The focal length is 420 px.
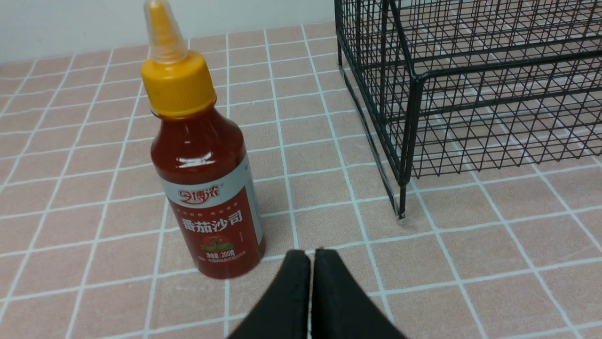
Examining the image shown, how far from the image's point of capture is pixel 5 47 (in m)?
0.53

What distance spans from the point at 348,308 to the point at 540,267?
0.24m

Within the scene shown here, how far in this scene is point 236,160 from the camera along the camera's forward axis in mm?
224

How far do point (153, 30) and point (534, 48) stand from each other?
438mm

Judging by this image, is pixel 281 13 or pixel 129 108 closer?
pixel 129 108

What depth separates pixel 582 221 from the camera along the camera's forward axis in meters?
0.30

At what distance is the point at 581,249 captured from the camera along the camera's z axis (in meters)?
0.28

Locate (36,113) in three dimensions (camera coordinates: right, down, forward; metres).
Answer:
(-0.282, -0.065, 0.452)

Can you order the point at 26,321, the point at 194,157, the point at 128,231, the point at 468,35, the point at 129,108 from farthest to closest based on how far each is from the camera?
the point at 468,35 > the point at 129,108 > the point at 128,231 > the point at 26,321 > the point at 194,157

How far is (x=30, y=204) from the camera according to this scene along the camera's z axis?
34.8 cm

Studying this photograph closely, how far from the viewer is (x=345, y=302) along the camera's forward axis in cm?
8.5

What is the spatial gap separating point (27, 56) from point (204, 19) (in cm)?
23.1

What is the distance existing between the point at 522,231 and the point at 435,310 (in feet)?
0.30

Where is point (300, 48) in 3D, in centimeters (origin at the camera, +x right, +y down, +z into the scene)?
(-0.2, -15.5, 52.2)

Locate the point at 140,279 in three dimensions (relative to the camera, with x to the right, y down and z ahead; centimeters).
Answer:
(-10.8, 7.0, 28.5)

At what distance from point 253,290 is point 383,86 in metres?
0.17

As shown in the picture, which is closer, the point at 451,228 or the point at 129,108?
the point at 451,228

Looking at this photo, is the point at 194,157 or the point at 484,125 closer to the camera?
the point at 194,157

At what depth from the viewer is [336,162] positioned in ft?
1.18

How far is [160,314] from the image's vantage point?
0.27 meters

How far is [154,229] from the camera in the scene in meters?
0.32

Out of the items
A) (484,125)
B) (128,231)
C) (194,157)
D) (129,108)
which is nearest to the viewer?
(194,157)

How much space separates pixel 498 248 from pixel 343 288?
228 mm
